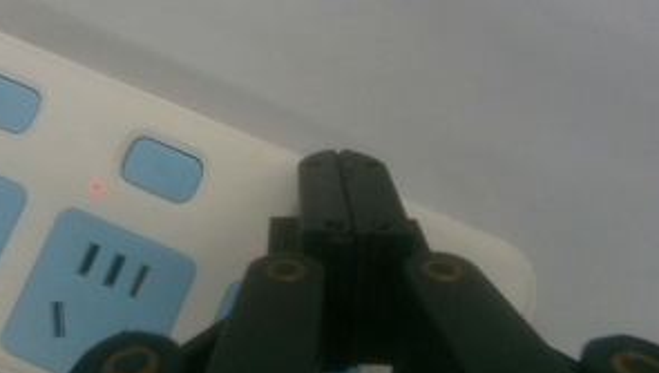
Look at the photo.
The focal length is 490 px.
Please compute the straight-line distance between point (94, 211) and point (244, 166).
Options: 2.0cm | 3.5cm

3.5cm

Verify: point (278, 311) has smaller depth from the camera than point (345, 88).
Options: Yes | No

Yes

Looking at this photo, what's the depth of point (434, 70)?
Options: 14.7cm | 7.3cm

14.7cm

farther from camera: point (86, 1) than point (94, 211)?
Options: No | Yes

Yes

What's the camera's distance to point (570, 179)?
Options: 6.9cm | 3.2cm | 14.9cm

14.9cm

How far would I have to move to get from point (278, 311) to point (345, 88) in a straight line?
Options: 4.5cm | 9.4cm | 40.7cm | 19.6cm

9.4cm

Point (244, 166): less than 5cm from camera?
Options: No | Yes

No

How far are point (570, 179) and point (434, 70) from each other?
Options: 5.2cm | 2.6cm | 0.6cm | 1.3cm

5.2cm

